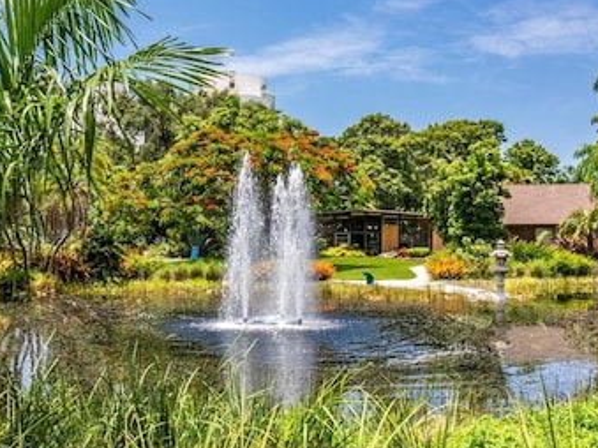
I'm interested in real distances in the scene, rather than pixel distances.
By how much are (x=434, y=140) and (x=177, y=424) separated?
51171 mm

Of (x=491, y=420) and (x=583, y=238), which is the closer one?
(x=491, y=420)

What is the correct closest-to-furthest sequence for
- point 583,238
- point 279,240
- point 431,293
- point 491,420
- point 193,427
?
point 193,427 < point 491,420 < point 431,293 < point 279,240 < point 583,238

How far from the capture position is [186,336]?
43.5 feet

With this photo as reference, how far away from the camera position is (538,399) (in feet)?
25.5

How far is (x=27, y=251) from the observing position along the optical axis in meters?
3.99

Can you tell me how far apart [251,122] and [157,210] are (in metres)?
6.30

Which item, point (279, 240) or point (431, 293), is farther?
point (279, 240)

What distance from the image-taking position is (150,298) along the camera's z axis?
20406 millimetres

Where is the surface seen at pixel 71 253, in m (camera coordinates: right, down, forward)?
(-7.44, 0.95, 23.49)

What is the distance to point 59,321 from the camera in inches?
580

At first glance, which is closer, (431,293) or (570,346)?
(570,346)

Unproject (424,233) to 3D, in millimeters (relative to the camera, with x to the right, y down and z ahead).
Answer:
(7555, 585, 46110)

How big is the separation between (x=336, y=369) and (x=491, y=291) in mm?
13553

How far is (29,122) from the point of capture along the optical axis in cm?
357

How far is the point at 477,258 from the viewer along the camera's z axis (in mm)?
28973

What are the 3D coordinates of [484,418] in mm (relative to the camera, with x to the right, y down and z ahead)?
(1431, 1521, 5956)

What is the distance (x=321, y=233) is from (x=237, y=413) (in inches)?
1517

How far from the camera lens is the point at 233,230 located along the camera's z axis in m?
28.0

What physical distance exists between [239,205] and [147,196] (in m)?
3.59

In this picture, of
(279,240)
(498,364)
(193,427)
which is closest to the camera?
(193,427)

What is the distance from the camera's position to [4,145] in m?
3.58

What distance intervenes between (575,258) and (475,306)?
33.0 ft
